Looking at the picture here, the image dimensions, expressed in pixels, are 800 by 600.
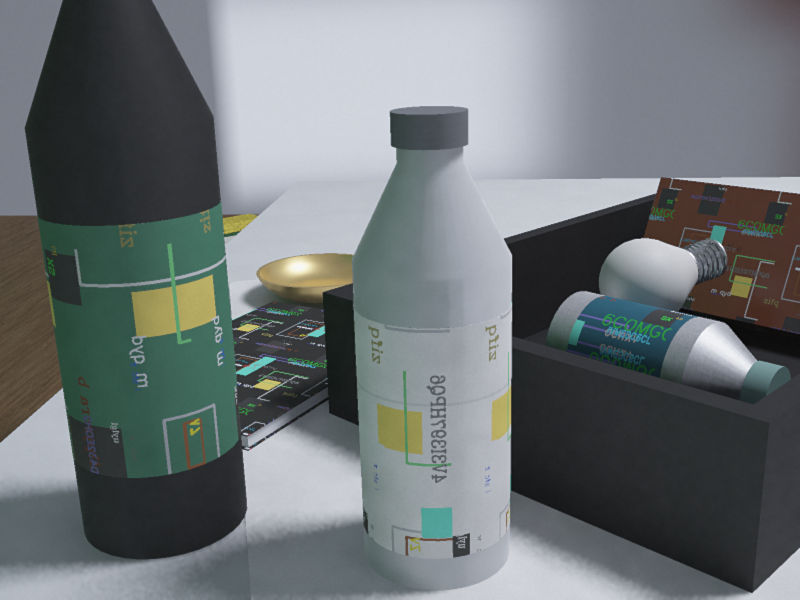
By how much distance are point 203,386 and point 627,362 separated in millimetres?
232

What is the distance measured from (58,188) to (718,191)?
1.532ft

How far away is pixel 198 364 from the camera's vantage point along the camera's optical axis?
0.397 meters

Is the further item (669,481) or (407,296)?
(669,481)

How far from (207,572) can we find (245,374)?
20.1cm

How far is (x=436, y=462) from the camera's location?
0.366 metres

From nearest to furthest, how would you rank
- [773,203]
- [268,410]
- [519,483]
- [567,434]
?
1. [567,434]
2. [519,483]
3. [268,410]
4. [773,203]

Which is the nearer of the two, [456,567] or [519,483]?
[456,567]

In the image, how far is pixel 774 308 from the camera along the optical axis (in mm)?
620

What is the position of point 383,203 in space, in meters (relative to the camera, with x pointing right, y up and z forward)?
(-0.006, 0.037, 0.360)

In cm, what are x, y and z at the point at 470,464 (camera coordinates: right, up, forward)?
(2.8, -6.5, 37.0)

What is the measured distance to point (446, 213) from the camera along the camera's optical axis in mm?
348

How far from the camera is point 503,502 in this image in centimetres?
38.9

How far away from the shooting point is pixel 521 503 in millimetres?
449

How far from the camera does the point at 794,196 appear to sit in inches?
24.69

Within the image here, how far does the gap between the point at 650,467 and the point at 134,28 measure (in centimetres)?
27.6

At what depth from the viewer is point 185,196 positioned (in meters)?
0.377
